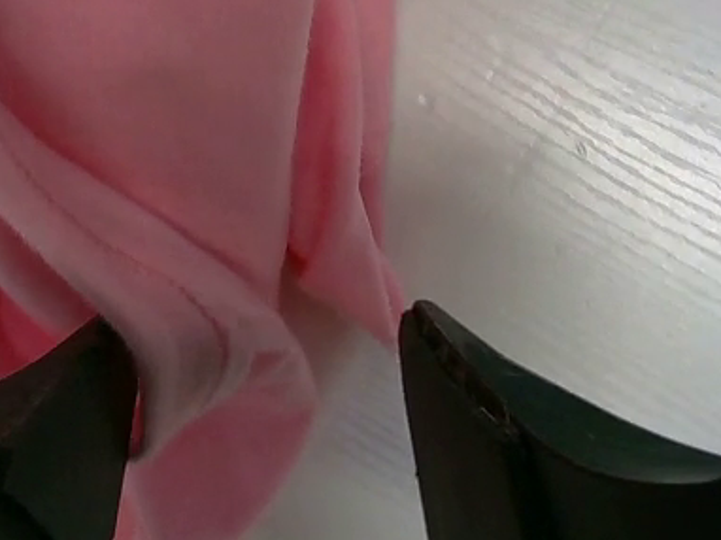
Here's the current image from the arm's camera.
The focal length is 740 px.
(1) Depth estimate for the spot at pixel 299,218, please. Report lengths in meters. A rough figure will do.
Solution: about 0.19 m
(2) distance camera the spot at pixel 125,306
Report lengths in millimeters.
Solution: about 134 mm
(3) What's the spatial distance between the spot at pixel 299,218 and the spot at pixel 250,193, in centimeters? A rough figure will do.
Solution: about 3 cm
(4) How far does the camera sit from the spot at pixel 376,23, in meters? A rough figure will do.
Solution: about 0.20 m
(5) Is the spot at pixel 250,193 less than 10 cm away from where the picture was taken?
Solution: no
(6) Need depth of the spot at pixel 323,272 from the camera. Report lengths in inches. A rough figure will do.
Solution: about 8 in
